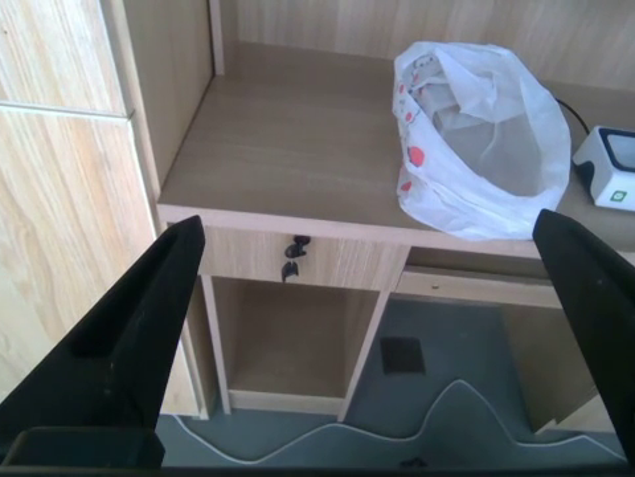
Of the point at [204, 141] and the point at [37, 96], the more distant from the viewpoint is the point at [204, 141].
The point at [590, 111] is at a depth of 75.8 centimetres.
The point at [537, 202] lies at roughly 46.0 centimetres from the camera.
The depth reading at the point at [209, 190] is 51.7 centimetres.
